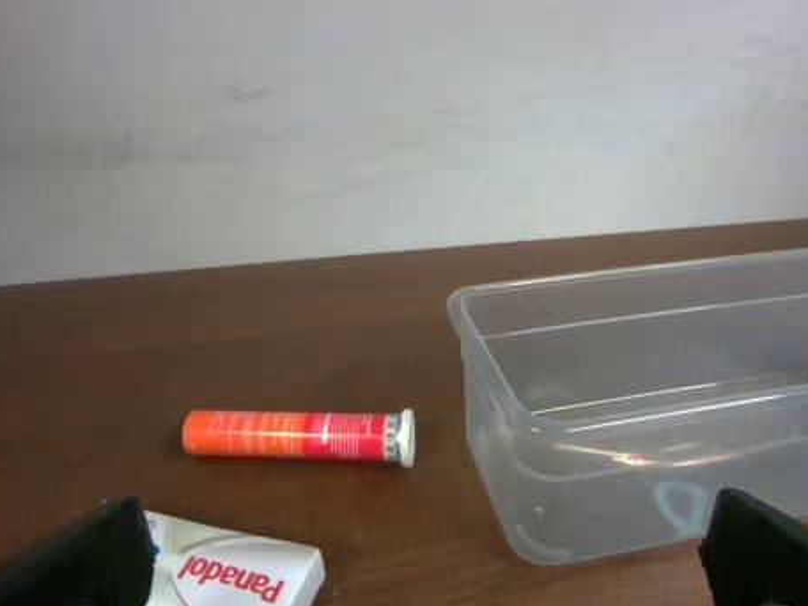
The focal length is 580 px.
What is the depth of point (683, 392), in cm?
41.2
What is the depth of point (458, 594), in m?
0.277
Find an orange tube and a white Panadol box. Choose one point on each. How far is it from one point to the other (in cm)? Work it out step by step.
Orange tube: at (300, 435), depth ≈ 34.2 cm
White Panadol box: at (229, 576), depth ≈ 25.1 cm
Offset across the image ≈ 4.6 cm
Depth offset = 34.2 - 25.1 = 9.1 cm
Distance = sqrt(offset across the image^2 + depth offset^2) = sqrt(4.6^2 + 9.1^2) = 10.2 cm
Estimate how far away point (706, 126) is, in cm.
65.0
